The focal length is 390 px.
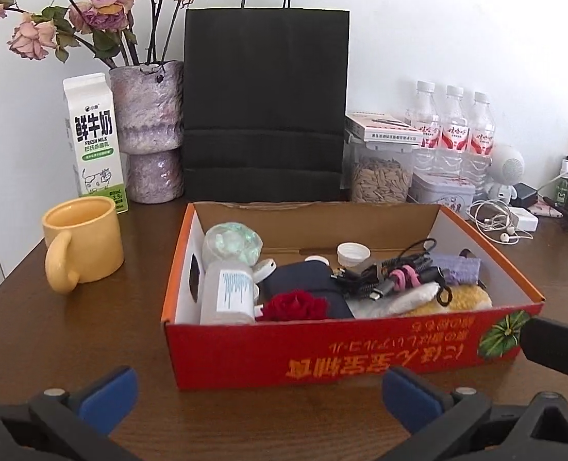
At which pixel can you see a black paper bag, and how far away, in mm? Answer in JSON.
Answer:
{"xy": [265, 100], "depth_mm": 580}

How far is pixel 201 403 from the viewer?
0.889 ft

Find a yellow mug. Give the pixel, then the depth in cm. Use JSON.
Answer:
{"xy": [82, 244], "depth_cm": 39.1}

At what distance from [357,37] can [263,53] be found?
202 mm

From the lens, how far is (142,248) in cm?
49.7

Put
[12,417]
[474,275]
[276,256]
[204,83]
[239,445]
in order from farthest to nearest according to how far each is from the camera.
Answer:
1. [204,83]
2. [276,256]
3. [474,275]
4. [239,445]
5. [12,417]

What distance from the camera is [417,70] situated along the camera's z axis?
2.160ft

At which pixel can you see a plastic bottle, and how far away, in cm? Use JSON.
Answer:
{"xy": [228, 293], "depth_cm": 29.4}

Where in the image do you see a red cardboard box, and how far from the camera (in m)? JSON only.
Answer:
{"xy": [330, 353], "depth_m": 0.275}

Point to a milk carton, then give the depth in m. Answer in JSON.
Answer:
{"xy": [95, 141], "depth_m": 0.535}

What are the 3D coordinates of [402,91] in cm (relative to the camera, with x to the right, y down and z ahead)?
(22.5, -26.8, 67.6)

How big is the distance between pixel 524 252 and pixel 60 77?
0.904 meters

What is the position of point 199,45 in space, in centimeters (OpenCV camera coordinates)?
(-12.6, -29.2, 54.1)

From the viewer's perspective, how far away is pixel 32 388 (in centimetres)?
26.2

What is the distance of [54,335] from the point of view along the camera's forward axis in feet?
1.074

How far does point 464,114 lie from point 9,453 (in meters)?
0.788

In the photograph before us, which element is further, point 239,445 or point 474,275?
point 474,275

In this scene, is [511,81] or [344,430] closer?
[344,430]

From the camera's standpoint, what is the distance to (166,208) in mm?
623

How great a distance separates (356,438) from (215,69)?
1.744 feet

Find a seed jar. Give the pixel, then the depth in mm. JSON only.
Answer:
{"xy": [381, 172], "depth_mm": 619}

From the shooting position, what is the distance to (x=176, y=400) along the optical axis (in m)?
0.271

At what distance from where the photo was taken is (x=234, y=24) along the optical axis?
53.3cm
